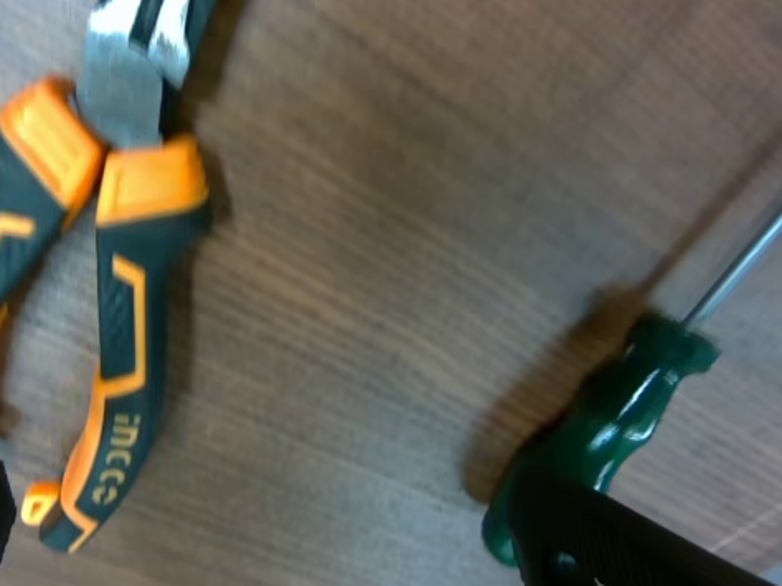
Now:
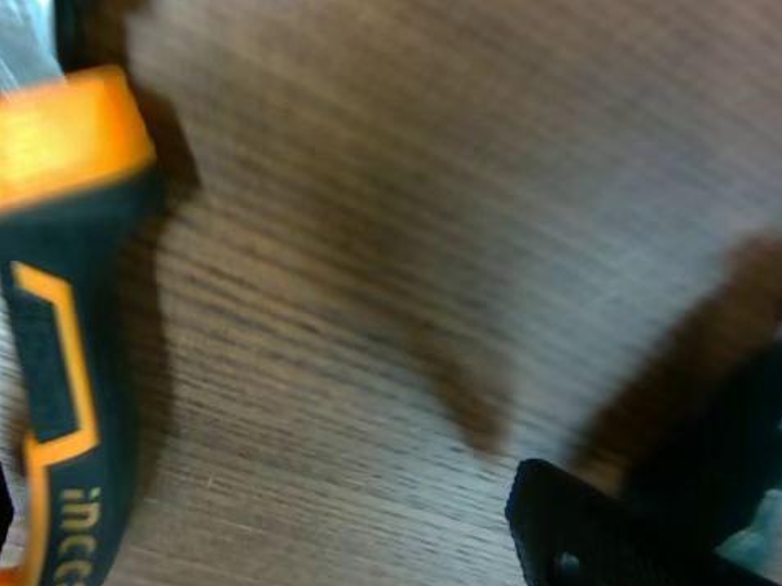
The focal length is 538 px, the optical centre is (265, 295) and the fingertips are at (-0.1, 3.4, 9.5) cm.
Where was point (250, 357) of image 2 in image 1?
[250, 338]
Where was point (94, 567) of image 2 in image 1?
[126, 477]
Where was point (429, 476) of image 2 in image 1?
[373, 442]
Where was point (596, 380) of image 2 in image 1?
[495, 378]
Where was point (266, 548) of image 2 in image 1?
[245, 490]
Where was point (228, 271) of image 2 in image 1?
[243, 275]
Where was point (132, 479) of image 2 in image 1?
[158, 419]
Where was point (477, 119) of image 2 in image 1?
[423, 188]
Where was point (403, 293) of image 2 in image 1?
[363, 302]
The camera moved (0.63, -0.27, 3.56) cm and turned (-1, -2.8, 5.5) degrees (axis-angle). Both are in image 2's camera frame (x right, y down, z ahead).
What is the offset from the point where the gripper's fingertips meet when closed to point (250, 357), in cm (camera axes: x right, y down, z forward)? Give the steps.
Same point in image 1: (250, 338)
Lens distortion: small
Without the rotation = (250, 338) rotated by (1, 2.8, -5.5) degrees = (280, 329)
Shift in x = 280 − 250 = 30 px
Pixels from centre = 280 − 265 = 15 px
Depth = (focal length × move right − pixels from centre × move ahead) ÷ shift = (538 × 0.63 − 15 × 3.56) ÷ 30 = (338.94 − 53.4) ÷ 30 = 285.54 ÷ 30 = 9.5 cm
Right of the camera = (x − centre x) × depth ÷ focal length = (250 − 265) × 9.5 ÷ 538 = -0.3 cm
Down from the camera = (y − centre y) × depth ÷ focal length = (357 − 295) × 9.5 ÷ 538 = 1.1 cm
From the fingertips = (right, down, depth) − fingertips = (-0.3, 1.1, 9.5) − (-0.1, 3.4, 9.5) = (-0.2, -2.3, 0.0) cm
Between the fingers? no
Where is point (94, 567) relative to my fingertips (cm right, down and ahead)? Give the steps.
Same point in image 1: (126, 477)
Lens distortion: small
Without the rotation = (126, 477) rotated by (1, 2.8, -5.5) degrees = (172, 476)
Shift in y = 476 − 567 = -91 px
Pixels from centre = 476 − 295 = 181 px
Depth = (focal length × move down − pixels from centre × move ahead) ÷ shift = (538 × (-0.27) − 181 × 3.56) ÷ (-91) = (-145.26 − 644.36) ÷ (-91) = -789.62 ÷ (-91) = 8.7 cm
Right of the camera = (x − centre x) × depth ÷ focal length = (94 − 265) × 8.7 ÷ 538 = -2.8 cm
Down from the camera = (y − centre y) × depth ÷ focal length = (567 − 295) × 8.7 ÷ 538 = 4.4 cm
From the fingertips = (right, down, depth) − fingertips = (-2.8, 4.4, 8.7) − (-0.1, 3.4, 9.5) = (-2.7, 1.0, -0.8) cm
Between the fingers? maybe
